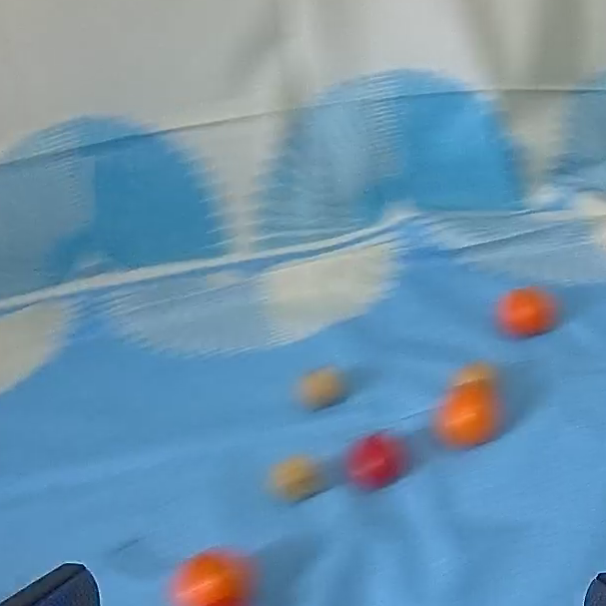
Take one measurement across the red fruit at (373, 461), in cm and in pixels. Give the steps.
True size ~ 3.6 cm
Opposite edges: (347, 475), (404, 447)
Size in the image = sqrt((404 - 347)**2 + (475 - 447)**2) = 64 px
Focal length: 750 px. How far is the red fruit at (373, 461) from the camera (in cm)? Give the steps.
Depth = focal length * true size / size in the image = 750 * 3.6 / 64 = 42.2 cm
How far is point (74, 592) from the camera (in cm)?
11.7
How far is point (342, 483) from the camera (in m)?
0.430
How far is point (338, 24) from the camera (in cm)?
61.3
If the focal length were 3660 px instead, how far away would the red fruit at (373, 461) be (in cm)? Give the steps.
Depth = focal length * true size / size in the image = 3660 * 3.6 / 64 = 205.9 cm
